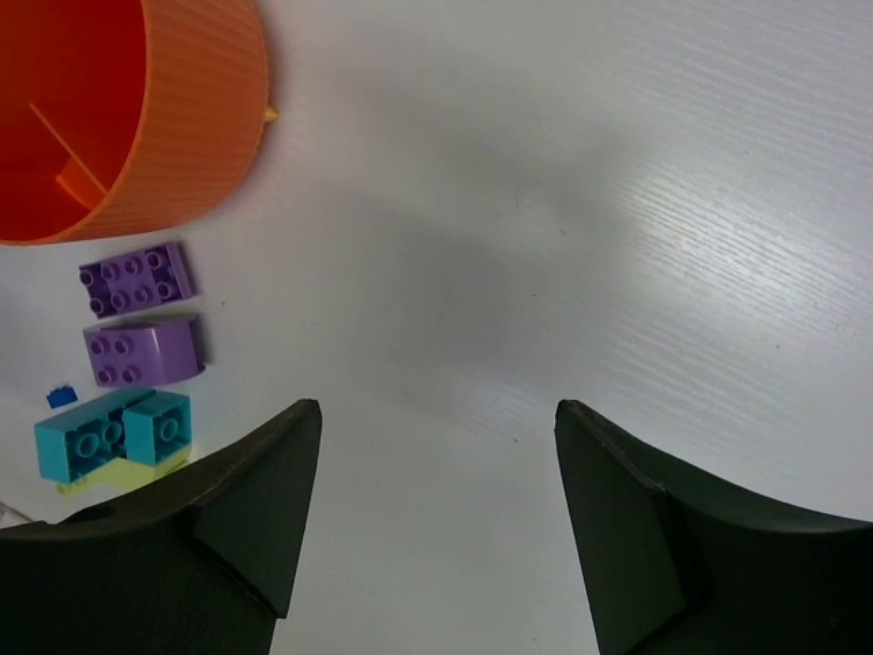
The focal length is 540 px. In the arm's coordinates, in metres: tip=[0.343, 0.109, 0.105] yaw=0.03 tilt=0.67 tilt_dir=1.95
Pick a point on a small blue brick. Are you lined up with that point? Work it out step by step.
Small blue brick: at (156, 422)
Where the gripper would land if it went straight down: (503, 322)
Offset right in the image ~ -0.196 m
Offset up in the image ~ -0.063 m
Image right, in the arm's axes = (cos(yaw), sin(yaw)) = (cos(0.03), sin(0.03)) = (1.000, 0.030)
Image up, in the arm's axes = (-sin(yaw), cos(yaw)) = (-0.030, 1.000)
Move = offset right * image right + offset up * image up = -0.196 * (1.000, 0.030) + (-0.063) * (-0.030, 1.000) = (-0.194, -0.069) m
Goal = tip + move = (0.343, 0.109) + (-0.194, -0.069) = (0.149, 0.040) m
Length of the move = sqrt((-0.194)**2 + (-0.069)**2) = 0.206 m
Lined up (within 0.02 m)? 0.206 >= 0.02, so no
